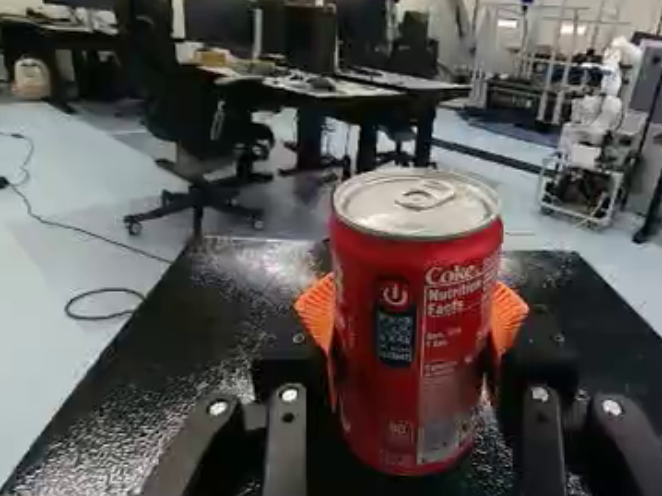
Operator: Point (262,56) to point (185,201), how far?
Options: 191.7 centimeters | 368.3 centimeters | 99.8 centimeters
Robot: 99.8 centimeters
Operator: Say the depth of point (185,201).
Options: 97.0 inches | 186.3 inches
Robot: 97.0 inches
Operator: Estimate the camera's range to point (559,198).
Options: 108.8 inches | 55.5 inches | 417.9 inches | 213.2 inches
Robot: 108.8 inches
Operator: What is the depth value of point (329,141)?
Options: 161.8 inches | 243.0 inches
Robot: 161.8 inches
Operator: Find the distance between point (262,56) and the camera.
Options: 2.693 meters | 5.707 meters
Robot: 2.693 meters
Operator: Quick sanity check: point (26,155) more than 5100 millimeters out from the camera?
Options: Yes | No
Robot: No
